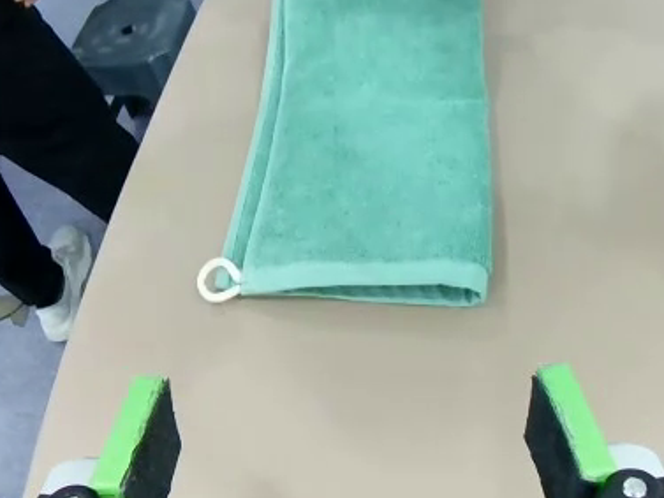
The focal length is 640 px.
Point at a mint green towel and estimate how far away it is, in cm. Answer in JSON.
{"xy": [363, 201], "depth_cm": 43.6}
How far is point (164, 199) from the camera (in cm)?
46.8
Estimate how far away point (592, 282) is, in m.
0.399
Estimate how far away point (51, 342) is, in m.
1.390
